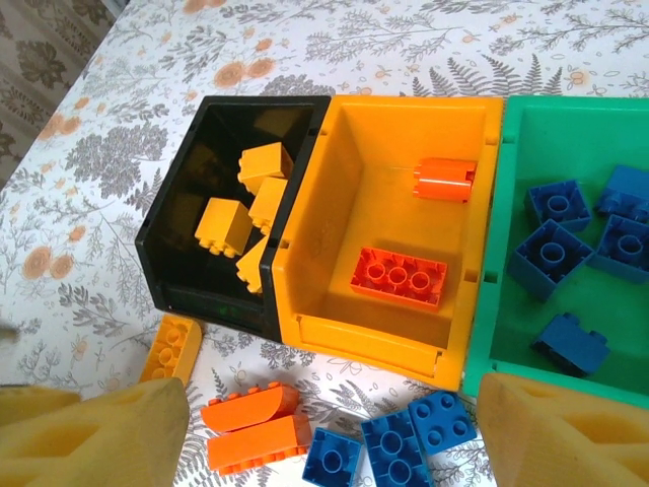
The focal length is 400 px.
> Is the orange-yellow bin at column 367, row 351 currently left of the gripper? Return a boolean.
False
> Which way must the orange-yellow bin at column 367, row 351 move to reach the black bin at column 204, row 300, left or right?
Left
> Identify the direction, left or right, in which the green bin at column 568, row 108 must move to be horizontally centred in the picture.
Left
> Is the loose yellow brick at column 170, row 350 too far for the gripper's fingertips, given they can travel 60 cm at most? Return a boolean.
False
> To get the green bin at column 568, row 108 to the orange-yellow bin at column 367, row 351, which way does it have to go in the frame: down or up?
Down
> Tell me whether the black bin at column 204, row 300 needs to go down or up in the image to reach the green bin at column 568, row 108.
Up
